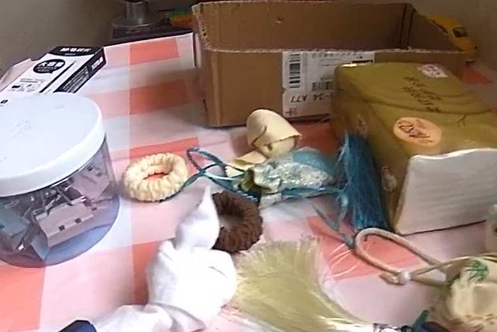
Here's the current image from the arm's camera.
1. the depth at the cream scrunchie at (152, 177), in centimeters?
34.6 centimeters.
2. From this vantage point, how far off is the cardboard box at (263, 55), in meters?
0.352 meters.
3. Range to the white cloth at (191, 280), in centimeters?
23.2 centimeters.
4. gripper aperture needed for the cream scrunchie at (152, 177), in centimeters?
4.6 centimeters.
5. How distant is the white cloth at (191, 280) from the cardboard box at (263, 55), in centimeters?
19.7 centimeters.
